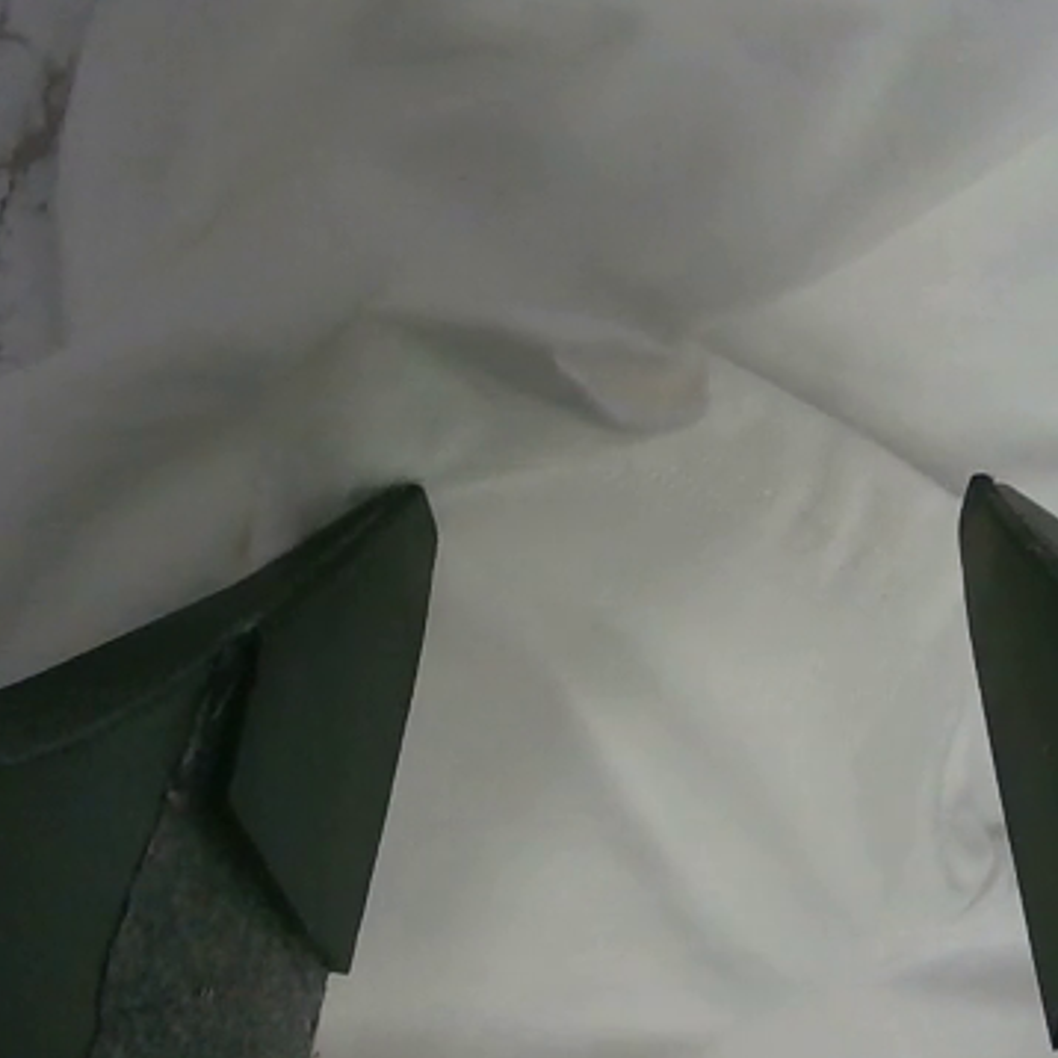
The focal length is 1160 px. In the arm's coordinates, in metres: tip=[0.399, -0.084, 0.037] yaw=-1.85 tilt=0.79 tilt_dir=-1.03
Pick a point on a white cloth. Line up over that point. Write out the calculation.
White cloth: pixel (675, 110)
Where the gripper would land: (594, 457)
Gap right in the image ≈ 0.014 m
Gap up in the image ≈ 0.049 m
Image right, in the arm's axes = (cos(yaw), sin(yaw)) = (cos(-1.85), sin(-1.85)) = (-0.276, -0.961)
Image up, in the arm's axes = (-sin(yaw), cos(yaw)) = (0.961, -0.276)
Move = gap right · image right + gap up · image up = 0.014 · (-0.276, -0.961) + 0.049 · (0.961, -0.276) = (0.043, -0.027) m
Target = tip + move = (0.399, -0.084) + (0.043, -0.027) = (0.442, -0.111) m
Length of the move = √(0.043² + (-0.027)²) = 0.051 m
Lined up already (within 0.02 m)? 0.051 ≥ 0.02, so no
